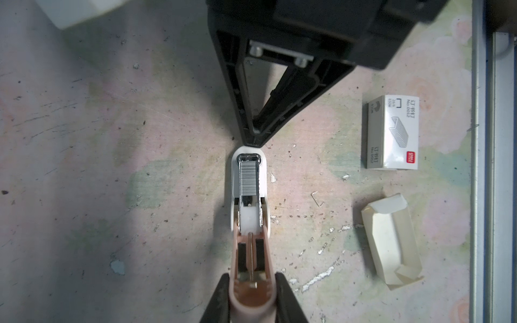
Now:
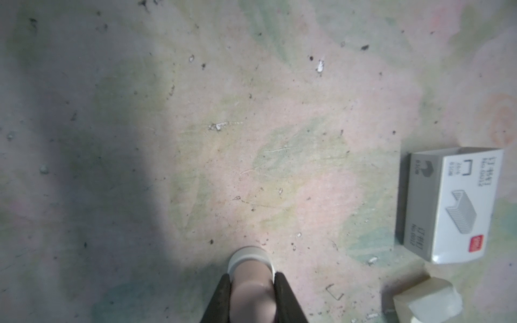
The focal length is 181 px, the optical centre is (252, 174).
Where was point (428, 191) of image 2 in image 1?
[378, 120]
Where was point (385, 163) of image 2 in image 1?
[352, 106]
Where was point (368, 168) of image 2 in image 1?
[341, 107]
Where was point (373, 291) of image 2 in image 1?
[346, 204]
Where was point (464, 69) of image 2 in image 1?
[394, 57]
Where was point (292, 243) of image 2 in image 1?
[288, 151]
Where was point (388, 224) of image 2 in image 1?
[355, 150]
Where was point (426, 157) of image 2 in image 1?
[376, 99]
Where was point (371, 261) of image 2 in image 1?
[344, 177]
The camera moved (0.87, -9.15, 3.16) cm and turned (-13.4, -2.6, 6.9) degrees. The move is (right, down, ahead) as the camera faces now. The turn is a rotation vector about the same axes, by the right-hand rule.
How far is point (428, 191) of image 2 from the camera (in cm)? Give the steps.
In image 1: (378, 120)
Lens distortion: small
Corrected for the turn = (378, 120) rotated by (13.4, 2.6, -6.9) degrees = (396, 48)
Disparity in y = 48 - 191 = -143 px
Pixels from centre = 48 - 174 = -126 px
Depth = (focal length * move down - pixels from centre * move ahead) / disparity = (181 * (-9.15) - (-126) * 3.16) / (-143) = (-1656.15 - (-398.16)) / (-143) = -1257.99 / (-143) = 8.8 cm
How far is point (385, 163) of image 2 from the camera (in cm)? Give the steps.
In image 1: (352, 106)
Lens distortion: small
Corrected for the turn = (352, 106) rotated by (13.4, 2.6, -6.9) degrees = (365, 34)
Disparity in y = 34 - 163 = -129 px
Pixels from centre = 34 - 174 = -140 px
Depth = (focal length * move down - pixels from centre * move ahead) / disparity = (181 * (-9.15) - (-140) * 3.16) / (-129) = (-1656.15 - (-442.4)) / (-129) = -1213.75 / (-129) = 9.4 cm
